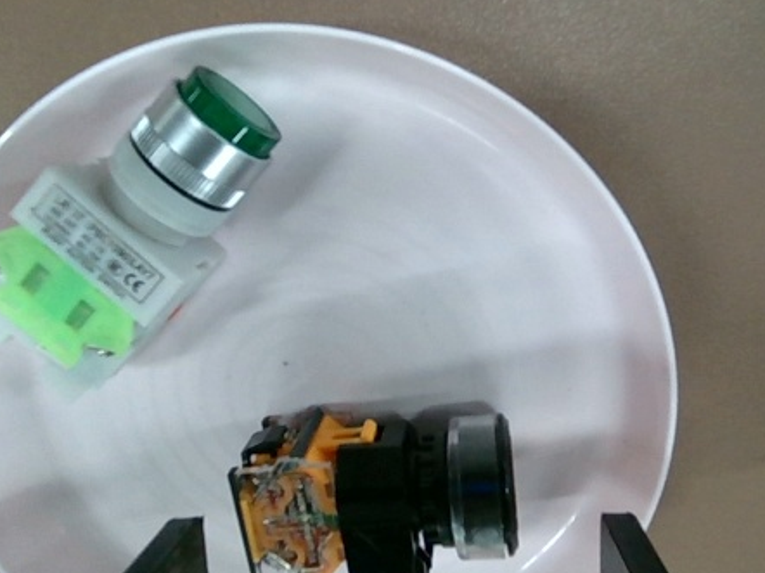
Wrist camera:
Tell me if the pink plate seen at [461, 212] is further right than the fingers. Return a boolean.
True
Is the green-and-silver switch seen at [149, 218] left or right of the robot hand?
Left.
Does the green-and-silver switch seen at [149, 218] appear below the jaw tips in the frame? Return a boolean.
False.
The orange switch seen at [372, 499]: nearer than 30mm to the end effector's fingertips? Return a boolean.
True
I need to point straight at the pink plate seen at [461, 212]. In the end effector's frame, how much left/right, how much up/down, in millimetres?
Right 15mm / up 77mm.
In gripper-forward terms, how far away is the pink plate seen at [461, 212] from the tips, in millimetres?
13mm.
